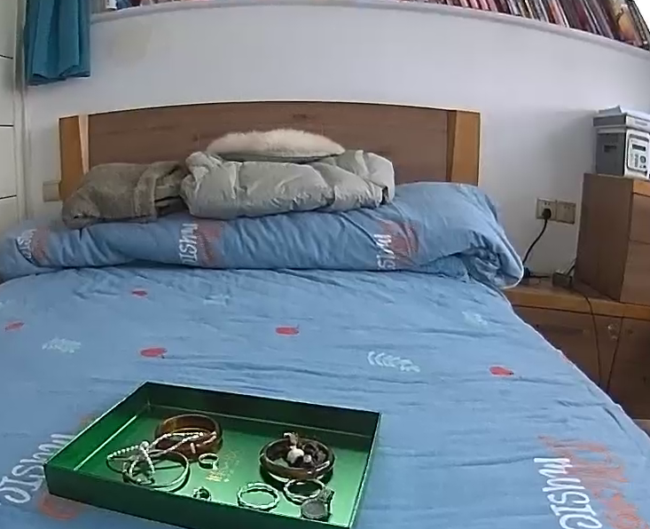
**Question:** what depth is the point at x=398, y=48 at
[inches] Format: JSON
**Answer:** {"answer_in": 76.7}

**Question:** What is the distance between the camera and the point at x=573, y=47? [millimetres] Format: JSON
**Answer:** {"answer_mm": 1924}

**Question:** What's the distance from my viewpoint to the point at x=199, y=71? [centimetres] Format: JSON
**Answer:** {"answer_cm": 196.7}

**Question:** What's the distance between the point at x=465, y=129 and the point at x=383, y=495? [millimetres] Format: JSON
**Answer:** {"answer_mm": 1674}

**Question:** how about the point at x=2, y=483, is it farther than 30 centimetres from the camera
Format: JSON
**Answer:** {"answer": true}

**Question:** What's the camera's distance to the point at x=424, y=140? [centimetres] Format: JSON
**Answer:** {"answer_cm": 194.4}

